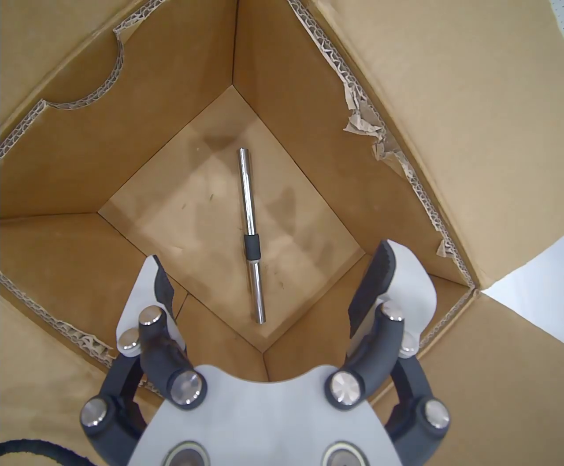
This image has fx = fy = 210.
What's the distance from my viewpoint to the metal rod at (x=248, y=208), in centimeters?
26.3 centimeters.
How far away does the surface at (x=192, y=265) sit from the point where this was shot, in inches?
10.7 inches.
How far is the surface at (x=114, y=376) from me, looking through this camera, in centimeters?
7.2 centimeters.
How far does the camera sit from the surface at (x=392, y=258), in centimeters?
8.8 centimeters.
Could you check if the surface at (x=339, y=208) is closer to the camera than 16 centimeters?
Nope.
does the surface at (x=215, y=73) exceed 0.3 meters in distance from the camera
Nope.
